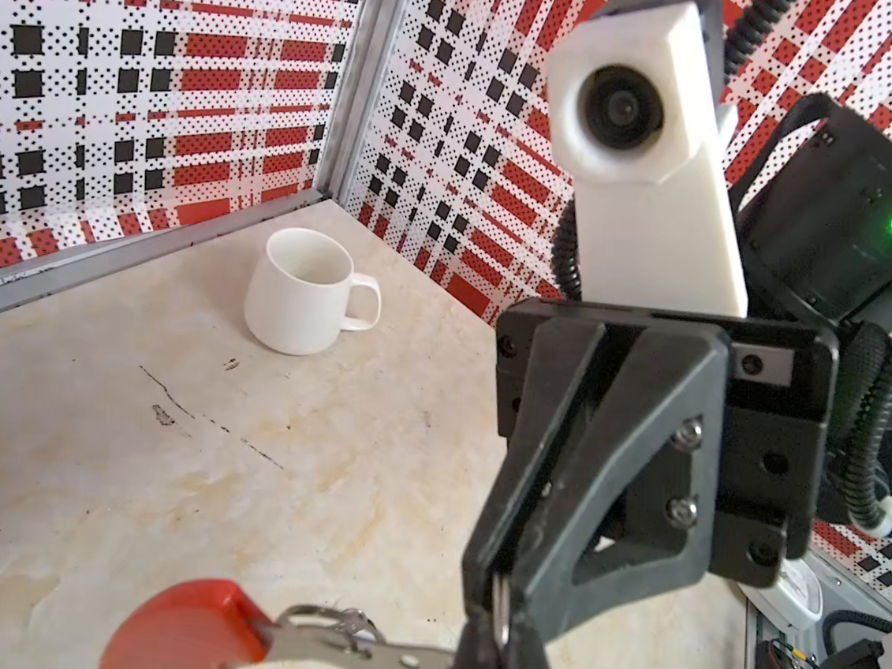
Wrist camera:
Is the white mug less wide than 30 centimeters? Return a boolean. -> True
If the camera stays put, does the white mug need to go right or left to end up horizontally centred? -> Right
